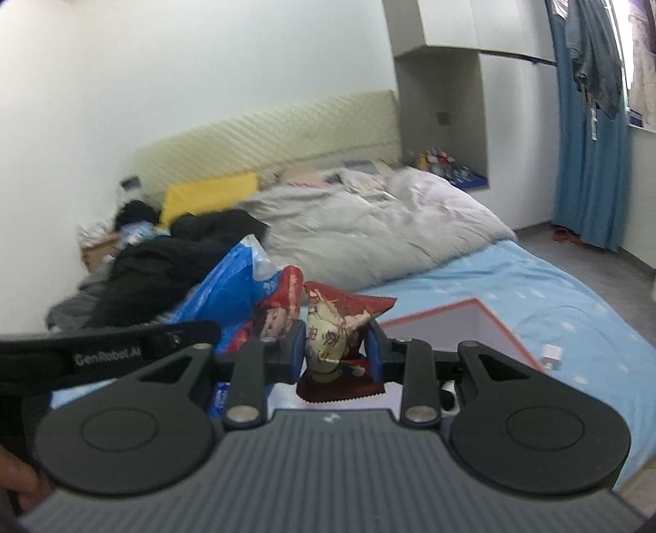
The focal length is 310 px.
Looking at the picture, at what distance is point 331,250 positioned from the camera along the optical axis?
78.4cm

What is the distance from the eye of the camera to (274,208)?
3.769ft

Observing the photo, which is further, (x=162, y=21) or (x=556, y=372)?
(x=162, y=21)

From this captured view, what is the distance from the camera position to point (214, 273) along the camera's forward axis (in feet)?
0.660

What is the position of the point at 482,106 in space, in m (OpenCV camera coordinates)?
(0.907, -0.893, 1.535)

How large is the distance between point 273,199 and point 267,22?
1.401 meters

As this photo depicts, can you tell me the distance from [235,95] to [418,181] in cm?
135.1

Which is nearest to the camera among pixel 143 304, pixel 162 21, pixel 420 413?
pixel 420 413

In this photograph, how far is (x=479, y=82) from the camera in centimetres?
145.8

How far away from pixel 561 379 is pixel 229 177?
1.965 m

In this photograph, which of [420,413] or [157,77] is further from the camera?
[157,77]

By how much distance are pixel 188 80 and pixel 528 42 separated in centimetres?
228.8

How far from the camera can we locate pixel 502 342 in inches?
16.39

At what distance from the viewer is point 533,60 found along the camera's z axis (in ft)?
4.543

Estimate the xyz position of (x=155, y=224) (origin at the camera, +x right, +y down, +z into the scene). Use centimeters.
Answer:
(-115.3, -18.7, 173.2)

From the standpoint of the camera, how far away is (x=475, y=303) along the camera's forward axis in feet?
1.626

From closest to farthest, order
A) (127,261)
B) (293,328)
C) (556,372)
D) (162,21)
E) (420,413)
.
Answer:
(420,413) < (293,328) < (556,372) < (127,261) < (162,21)

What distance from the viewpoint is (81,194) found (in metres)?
1.546

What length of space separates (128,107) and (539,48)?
288.7 cm

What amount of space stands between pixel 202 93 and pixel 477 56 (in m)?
1.760

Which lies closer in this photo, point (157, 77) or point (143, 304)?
point (143, 304)

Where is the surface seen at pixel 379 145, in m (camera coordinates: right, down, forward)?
(0.309, -0.726, 1.944)

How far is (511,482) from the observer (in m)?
0.033
